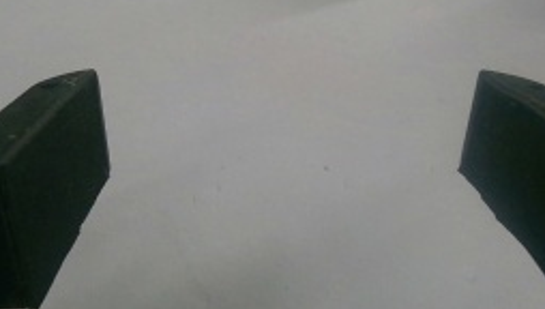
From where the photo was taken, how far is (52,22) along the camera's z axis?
0.729ft

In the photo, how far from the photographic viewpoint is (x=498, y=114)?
0.093 metres

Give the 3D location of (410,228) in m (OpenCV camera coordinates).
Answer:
(0.049, 0.026, 0.167)

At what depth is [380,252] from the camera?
160 mm

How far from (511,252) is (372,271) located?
5.2cm

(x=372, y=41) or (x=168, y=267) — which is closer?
(x=168, y=267)

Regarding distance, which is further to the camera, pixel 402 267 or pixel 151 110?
pixel 151 110

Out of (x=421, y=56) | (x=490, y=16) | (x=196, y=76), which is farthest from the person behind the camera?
(x=490, y=16)

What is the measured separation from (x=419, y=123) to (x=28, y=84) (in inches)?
6.61

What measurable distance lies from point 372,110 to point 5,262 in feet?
0.535

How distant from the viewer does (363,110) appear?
0.204m

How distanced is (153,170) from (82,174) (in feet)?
0.271

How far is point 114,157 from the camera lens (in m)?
0.174

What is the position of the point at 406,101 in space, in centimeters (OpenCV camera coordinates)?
(6.1, -2.4, 21.1)

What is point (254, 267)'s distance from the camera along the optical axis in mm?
152

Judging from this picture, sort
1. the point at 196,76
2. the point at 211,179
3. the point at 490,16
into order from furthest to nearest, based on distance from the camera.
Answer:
the point at 490,16 > the point at 196,76 > the point at 211,179

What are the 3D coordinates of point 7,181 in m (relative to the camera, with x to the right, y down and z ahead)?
(-0.038, 0.004, 0.066)

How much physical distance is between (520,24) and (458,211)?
0.494 ft

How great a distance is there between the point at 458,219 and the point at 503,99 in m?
0.089

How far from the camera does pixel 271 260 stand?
0.504 ft

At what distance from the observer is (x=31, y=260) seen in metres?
0.072

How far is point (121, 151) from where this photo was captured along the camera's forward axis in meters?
0.176

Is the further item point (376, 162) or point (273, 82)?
point (273, 82)
